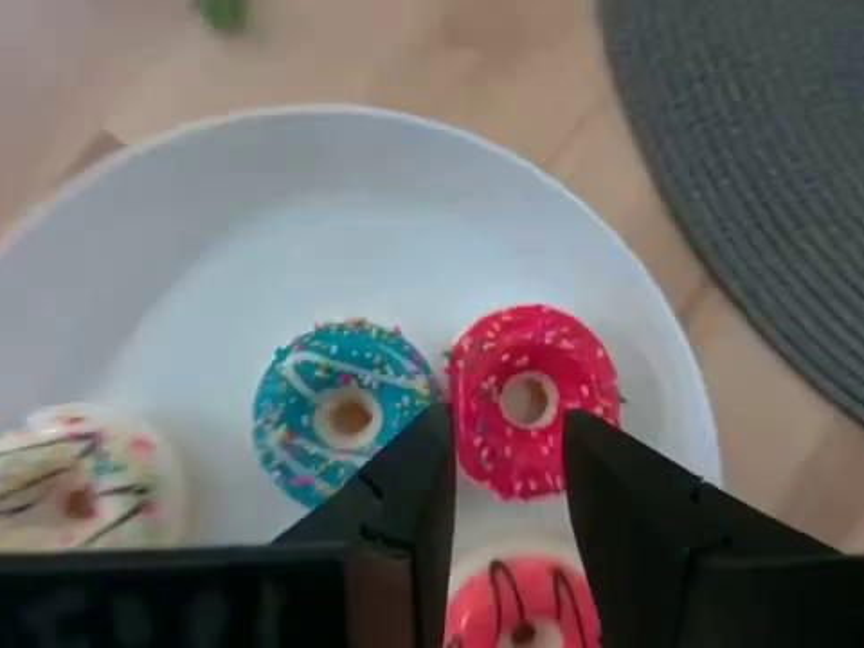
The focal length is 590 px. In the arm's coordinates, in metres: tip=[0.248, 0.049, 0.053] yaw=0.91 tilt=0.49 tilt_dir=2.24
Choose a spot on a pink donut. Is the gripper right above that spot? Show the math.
Pink donut: pixel (528, 348)
Spot straight below the gripper: (484, 423)
Gap right in the image ≈ 0.012 m
Gap up in the image ≈ 0.019 m
Image right, in the arm's axes = (cos(yaw), sin(yaw)) = (cos(0.91), sin(0.91)) = (0.614, 0.790)
Image up, in the arm's axes = (-sin(yaw), cos(yaw)) = (-0.790, 0.614)
Move = gap right × image right + gap up × image up = 0.012 × (0.614, 0.790) + 0.019 × (-0.790, 0.614) = (-0.008, 0.021) m
Target = tip + move = (0.248, 0.049) + (-0.008, 0.021) = (0.240, 0.070) m
Length of the move = √((-0.008)² + 0.021²) = 0.022 m
Lined up (within 0.02 m)? 0.022 ≥ 0.02, so no
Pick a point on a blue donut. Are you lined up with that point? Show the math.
Blue donut: pixel (348, 366)
Spot straight below the gripper: (484, 423)
Gap right in the image ≈ -0.034 m
Gap up in the image ≈ 0.014 m
Image right, in the arm's axes = (cos(yaw), sin(yaw)) = (cos(0.91), sin(0.91)) = (0.614, 0.790)
Image up, in the arm's axes = (-sin(yaw), cos(yaw)) = (-0.790, 0.614)
Move = gap right × image right + gap up × image up = -0.034 × (0.614, 0.790) + 0.014 × (-0.790, 0.614) = (-0.032, -0.018) m
Target = tip + move = (0.248, 0.049) + (-0.032, -0.018) = (0.216, 0.031) m
Length of the move = √((-0.032)² + (-0.018)²) = 0.037 m
Lined up (within 0.02 m)? 0.037 ≥ 0.02, so no
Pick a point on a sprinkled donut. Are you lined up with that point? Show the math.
Sprinkled donut: pixel (76, 486)
Spot straight below the gripper: (484, 423)
Gap right in the image ≈ -0.099 m
Gap up in the image ≈ -0.015 m
Image right, in the arm's axes = (cos(yaw), sin(yaw)) = (cos(0.91), sin(0.91)) = (0.614, 0.790)
Image up, in the arm's axes = (-sin(yaw), cos(yaw)) = (-0.790, 0.614)
Move = gap right × image right + gap up × image up = -0.099 × (0.614, 0.790) + (-0.015) × (-0.790, 0.614) = (-0.049, -0.087) m
Target = tip + move = (0.248, 0.049) + (-0.049, -0.087) = (0.199, -0.038) m
Length of the move = √((-0.049)² + (-0.087)²) = 0.100 m
Lined up (within 0.02 m)? 0.100 ≥ 0.02, so no
